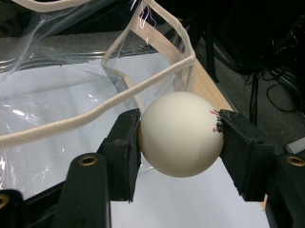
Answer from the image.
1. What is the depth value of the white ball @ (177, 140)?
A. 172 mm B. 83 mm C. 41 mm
B
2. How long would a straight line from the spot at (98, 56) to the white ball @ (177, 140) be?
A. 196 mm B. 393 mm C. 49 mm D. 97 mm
B
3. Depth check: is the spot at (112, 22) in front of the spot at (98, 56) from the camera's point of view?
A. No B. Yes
B
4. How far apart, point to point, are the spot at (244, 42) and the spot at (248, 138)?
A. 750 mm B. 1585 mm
B
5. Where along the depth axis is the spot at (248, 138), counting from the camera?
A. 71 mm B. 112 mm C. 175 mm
A
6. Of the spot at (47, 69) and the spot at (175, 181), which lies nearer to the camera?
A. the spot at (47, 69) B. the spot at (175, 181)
B
